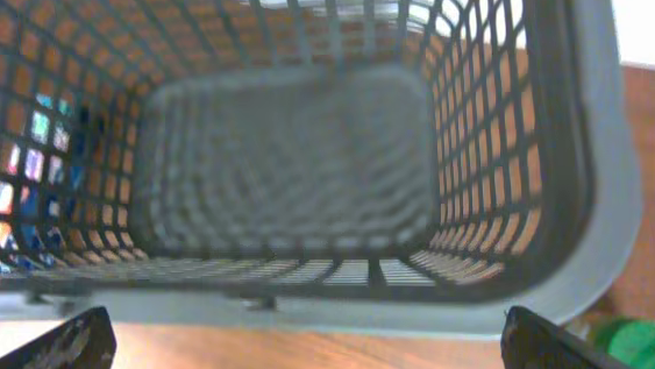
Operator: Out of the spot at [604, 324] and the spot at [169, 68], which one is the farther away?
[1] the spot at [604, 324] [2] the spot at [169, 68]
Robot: [2]
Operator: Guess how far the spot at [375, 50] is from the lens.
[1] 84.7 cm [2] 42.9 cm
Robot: [2]
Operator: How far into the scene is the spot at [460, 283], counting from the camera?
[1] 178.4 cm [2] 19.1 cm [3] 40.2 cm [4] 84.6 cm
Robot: [2]
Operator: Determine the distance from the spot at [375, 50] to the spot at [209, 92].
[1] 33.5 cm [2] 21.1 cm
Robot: [2]
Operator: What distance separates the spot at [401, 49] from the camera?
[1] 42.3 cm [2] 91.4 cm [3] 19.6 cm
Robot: [1]
